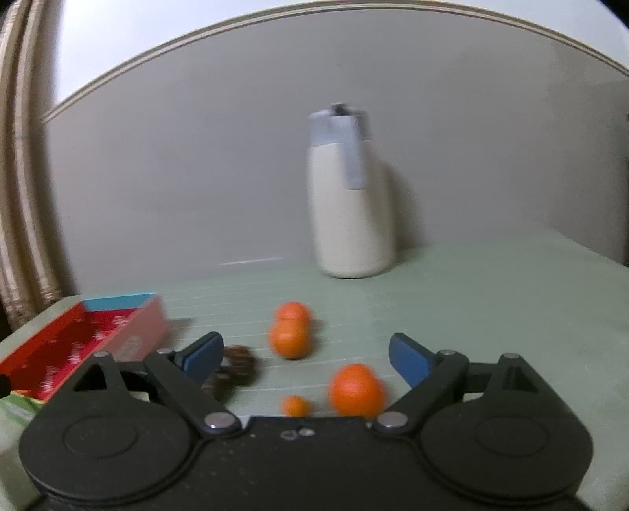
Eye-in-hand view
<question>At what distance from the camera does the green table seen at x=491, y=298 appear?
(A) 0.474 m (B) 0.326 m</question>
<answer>(B)</answer>
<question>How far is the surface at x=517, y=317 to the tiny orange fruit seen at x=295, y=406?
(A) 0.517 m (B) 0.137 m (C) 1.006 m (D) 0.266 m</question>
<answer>(D)</answer>
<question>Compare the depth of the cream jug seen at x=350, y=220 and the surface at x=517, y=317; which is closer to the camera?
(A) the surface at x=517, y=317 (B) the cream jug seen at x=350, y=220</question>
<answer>(A)</answer>
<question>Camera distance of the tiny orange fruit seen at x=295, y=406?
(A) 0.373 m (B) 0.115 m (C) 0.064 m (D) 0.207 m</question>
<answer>(D)</answer>
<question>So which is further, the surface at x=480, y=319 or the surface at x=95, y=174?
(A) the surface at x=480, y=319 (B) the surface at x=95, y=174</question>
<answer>(B)</answer>
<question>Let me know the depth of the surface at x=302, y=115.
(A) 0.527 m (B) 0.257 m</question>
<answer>(A)</answer>
